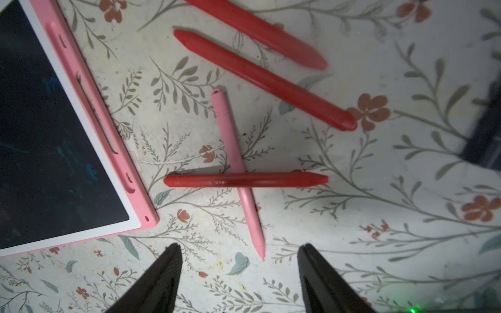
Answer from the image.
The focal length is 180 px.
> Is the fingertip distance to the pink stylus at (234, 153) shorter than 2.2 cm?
no
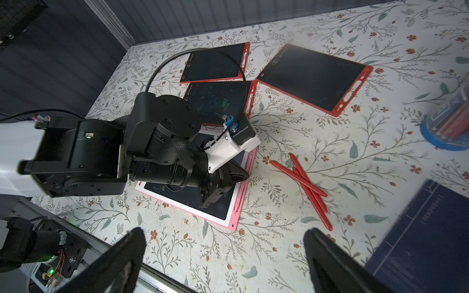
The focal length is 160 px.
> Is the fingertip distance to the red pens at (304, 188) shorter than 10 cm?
no
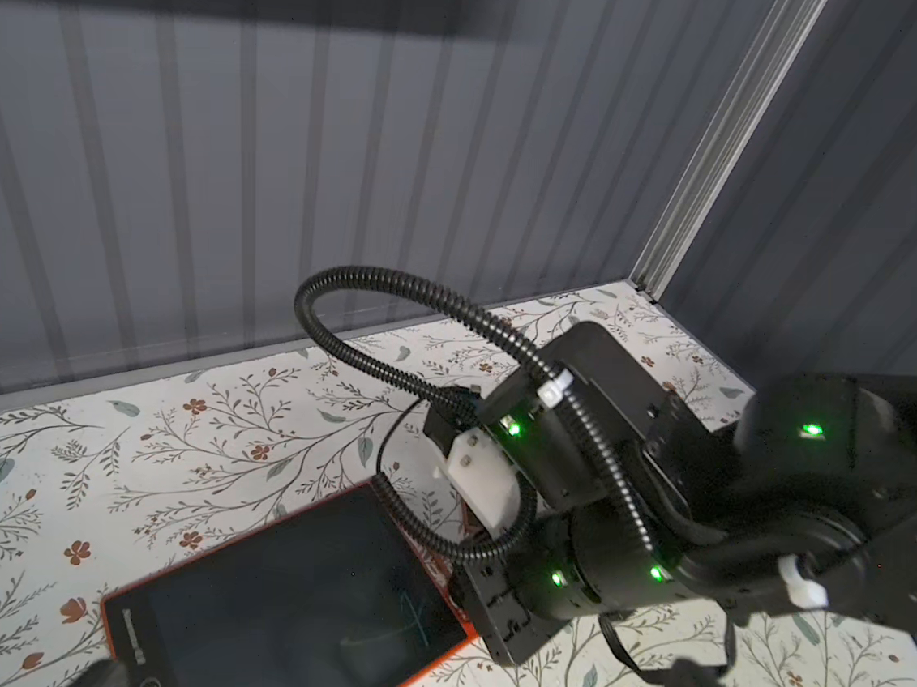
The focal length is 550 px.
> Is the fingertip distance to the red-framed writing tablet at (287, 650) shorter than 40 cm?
yes
